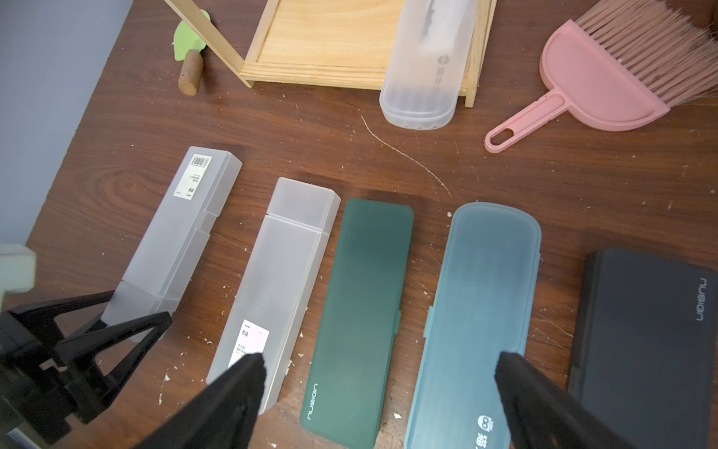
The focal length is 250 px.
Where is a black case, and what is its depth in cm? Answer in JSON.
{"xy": [644, 340], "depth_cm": 17.8}
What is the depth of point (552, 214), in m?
0.232
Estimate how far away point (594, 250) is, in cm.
21.7
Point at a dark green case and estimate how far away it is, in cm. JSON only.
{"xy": [360, 318], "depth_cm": 23.1}
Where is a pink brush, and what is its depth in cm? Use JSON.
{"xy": [629, 61], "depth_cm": 24.1}
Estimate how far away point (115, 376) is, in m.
0.235
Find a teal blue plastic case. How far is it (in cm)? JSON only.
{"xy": [479, 312], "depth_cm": 21.5}
